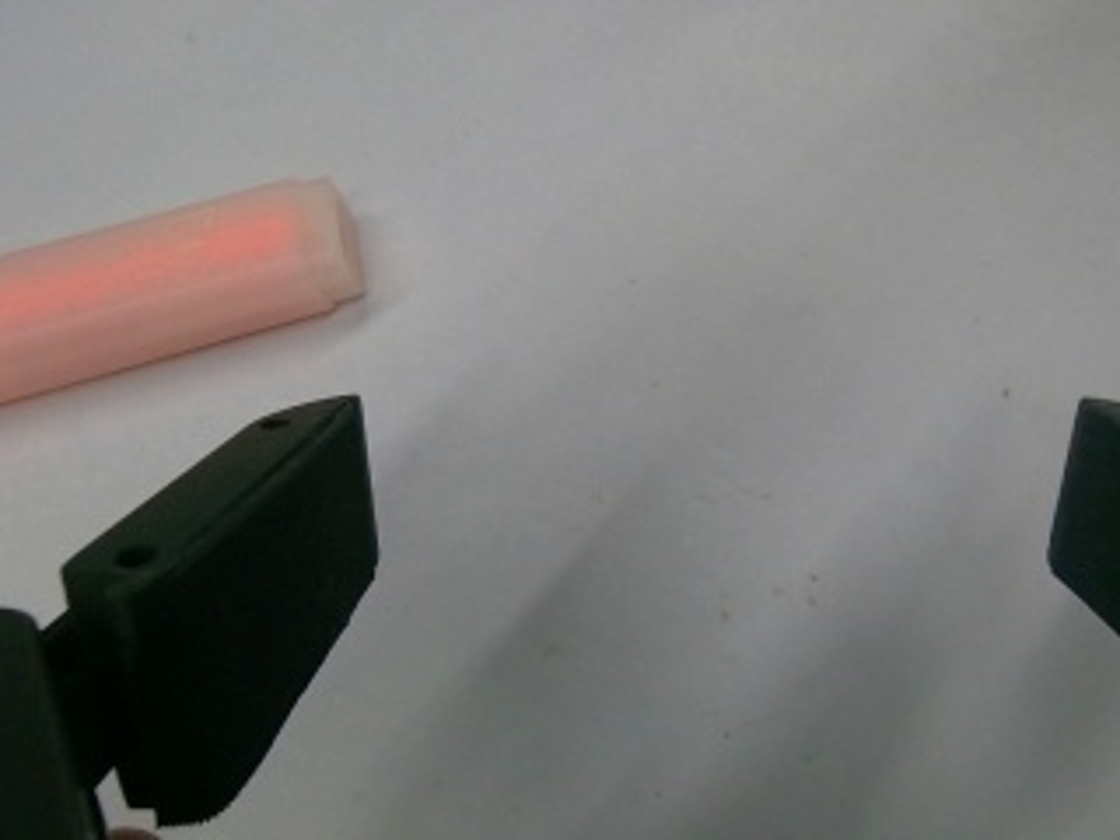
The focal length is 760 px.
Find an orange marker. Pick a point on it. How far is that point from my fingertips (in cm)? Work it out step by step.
Where the fingertips would meet: pixel (726, 433), depth ≈ 11.2 cm
Orange marker: pixel (47, 316), depth ≈ 13.5 cm
Forward = object depth - fingertip depth = 13.5 - 11.2 = 2.3 cm
Right of the fingertips ≈ -11.9 cm
Down from the fingertips ≈ -2.1 cm
Distance = sqrt(forward^2 + right^2 + down^2) = sqrt(2.3^2 + (-11.9)^2 + (-2.1)^2) = 12.3 cm
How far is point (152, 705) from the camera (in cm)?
6.2
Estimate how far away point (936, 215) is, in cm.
15.0
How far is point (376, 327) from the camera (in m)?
0.147
